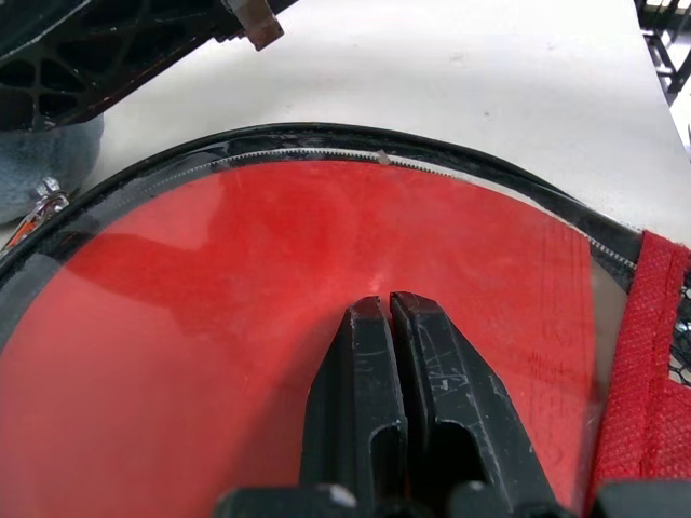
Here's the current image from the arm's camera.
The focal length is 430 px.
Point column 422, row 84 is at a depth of 20.4 cm.
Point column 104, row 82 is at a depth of 11.2 cm.
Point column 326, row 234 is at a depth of 12.4 cm.
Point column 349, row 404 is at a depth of 6.3 cm.
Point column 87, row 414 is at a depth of 9.7 cm.
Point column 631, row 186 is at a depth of 15.1 cm.
